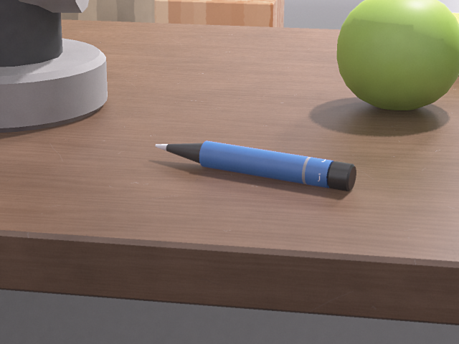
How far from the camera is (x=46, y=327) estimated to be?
6.056 feet

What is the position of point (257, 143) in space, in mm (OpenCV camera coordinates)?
(16, -17, 516)

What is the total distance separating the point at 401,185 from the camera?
17.77 inches

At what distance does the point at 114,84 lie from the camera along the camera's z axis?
0.649 metres

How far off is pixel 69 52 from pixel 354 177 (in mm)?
238

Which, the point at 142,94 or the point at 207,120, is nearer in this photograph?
the point at 207,120

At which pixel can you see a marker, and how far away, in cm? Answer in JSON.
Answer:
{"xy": [268, 164], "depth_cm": 45.1}

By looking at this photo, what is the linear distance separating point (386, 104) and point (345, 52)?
0.141ft

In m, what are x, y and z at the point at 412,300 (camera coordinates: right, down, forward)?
(0.078, 0.055, 0.372)

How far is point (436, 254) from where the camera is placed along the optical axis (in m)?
0.371

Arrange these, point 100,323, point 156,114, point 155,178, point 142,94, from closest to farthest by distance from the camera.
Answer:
point 155,178, point 156,114, point 142,94, point 100,323

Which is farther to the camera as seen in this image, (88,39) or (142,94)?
(88,39)

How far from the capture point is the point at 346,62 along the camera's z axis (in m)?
0.570

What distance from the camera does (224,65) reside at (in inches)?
28.16

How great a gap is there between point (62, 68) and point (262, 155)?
0.522 ft

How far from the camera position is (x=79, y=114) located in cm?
55.3

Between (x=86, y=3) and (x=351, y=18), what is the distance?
0.175 m

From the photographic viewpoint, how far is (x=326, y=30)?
87.3 cm
